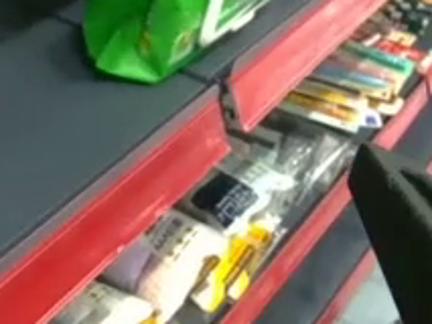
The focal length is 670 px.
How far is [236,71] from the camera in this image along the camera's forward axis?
474 mm

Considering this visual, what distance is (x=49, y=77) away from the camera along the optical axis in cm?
44.0

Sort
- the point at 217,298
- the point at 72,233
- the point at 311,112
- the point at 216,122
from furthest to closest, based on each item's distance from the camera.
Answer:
1. the point at 311,112
2. the point at 217,298
3. the point at 216,122
4. the point at 72,233

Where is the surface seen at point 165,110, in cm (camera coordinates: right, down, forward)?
(-3.3, -3.2, 42.7)

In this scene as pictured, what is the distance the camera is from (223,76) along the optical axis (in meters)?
0.469

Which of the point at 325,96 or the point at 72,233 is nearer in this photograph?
the point at 72,233

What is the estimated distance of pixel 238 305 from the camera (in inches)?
34.05

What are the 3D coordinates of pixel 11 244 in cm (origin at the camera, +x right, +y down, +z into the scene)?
(-10.1, 4.1, 31.9)

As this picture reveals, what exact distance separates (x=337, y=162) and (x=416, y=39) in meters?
0.447

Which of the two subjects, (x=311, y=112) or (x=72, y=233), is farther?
(x=311, y=112)

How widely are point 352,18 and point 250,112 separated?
0.177 metres

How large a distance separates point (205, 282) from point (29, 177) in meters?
0.502

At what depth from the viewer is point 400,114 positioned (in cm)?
124.0

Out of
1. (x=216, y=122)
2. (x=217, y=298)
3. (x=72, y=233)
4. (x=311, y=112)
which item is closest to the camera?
(x=72, y=233)

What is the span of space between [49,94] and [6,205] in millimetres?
109

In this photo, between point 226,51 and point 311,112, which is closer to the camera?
point 226,51

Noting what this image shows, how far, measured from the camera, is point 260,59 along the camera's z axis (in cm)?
49.6

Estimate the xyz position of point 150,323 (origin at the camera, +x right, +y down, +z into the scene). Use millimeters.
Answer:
(-76, 190, 782)

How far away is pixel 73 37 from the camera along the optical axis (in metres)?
0.484

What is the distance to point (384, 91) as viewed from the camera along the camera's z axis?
123.3 cm

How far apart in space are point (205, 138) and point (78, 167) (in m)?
0.106

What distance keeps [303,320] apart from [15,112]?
3.366ft

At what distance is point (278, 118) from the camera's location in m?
1.078
